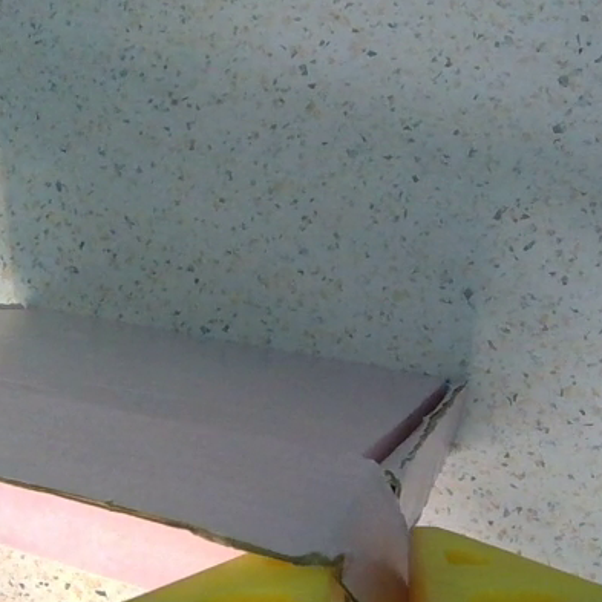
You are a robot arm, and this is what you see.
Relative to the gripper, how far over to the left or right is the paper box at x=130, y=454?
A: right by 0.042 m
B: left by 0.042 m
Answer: B
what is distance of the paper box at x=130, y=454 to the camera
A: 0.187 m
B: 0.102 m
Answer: B
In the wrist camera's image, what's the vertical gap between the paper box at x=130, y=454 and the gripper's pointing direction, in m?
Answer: Up by 0.009 m
